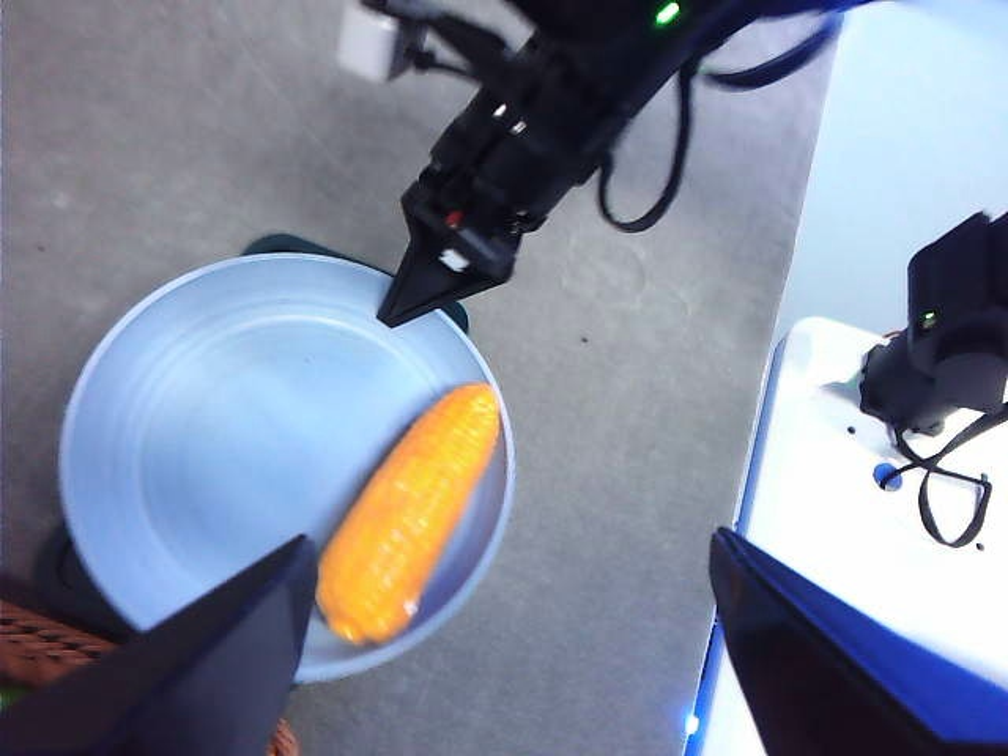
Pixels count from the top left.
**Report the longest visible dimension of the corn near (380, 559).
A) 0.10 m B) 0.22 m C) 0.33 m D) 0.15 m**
D)

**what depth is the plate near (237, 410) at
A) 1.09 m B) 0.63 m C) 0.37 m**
C)

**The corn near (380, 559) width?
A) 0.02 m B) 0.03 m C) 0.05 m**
C)

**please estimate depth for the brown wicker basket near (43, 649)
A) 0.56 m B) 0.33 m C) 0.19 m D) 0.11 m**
B)

